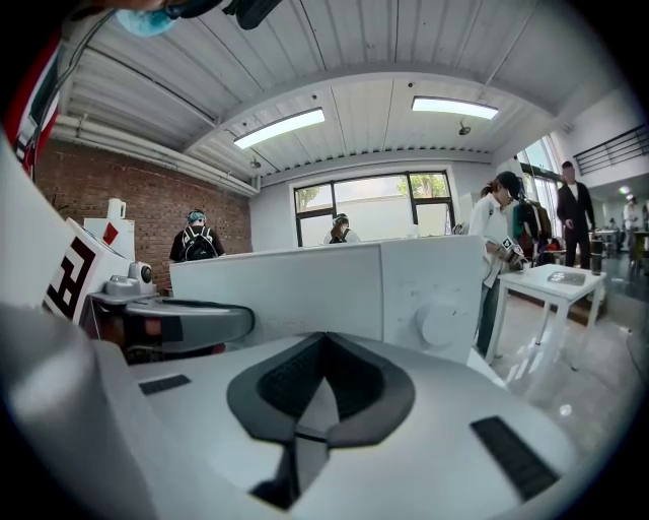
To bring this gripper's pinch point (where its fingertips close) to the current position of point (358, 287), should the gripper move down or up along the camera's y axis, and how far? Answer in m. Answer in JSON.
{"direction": "up", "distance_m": 0.028}

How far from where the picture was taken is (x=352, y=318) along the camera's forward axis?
0.13 m

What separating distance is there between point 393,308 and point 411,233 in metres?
2.93

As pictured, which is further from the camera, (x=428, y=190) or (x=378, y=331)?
(x=428, y=190)

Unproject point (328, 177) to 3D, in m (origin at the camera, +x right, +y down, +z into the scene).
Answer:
(0.076, -1.771, 3.097)

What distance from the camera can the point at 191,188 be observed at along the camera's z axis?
1.99 meters

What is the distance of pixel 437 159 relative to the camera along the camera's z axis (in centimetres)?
244.6

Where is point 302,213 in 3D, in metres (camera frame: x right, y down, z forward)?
(-0.515, -1.061, 3.509)

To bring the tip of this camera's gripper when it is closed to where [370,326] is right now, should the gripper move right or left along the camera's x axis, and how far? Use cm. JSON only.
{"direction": "right", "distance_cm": 4.7}

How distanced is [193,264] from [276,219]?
354.6 cm

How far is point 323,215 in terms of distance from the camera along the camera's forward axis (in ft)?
11.18

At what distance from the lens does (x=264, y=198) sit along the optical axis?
3.49 m

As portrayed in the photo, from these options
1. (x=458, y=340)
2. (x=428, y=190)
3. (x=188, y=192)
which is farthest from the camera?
(x=428, y=190)

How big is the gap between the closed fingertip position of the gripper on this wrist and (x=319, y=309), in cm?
3.3

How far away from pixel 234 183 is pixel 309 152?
1.59 m

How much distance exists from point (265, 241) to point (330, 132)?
2.69 m

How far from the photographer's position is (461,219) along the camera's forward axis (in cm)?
229.7

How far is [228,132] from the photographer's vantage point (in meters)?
1.66

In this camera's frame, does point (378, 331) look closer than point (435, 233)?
Yes

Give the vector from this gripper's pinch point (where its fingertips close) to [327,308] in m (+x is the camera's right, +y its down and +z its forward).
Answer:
(0.009, -0.008, 0.030)

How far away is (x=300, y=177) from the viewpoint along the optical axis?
319.9 centimetres

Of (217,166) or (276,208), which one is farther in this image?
(276,208)

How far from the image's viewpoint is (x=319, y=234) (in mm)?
3482

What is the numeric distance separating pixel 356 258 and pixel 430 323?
8.3cm

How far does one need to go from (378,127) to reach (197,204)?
3.28 metres

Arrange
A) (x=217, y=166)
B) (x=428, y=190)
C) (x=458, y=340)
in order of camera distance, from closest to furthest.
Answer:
(x=458, y=340), (x=217, y=166), (x=428, y=190)

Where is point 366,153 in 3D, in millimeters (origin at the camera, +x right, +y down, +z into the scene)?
(845, -2111, 2680)
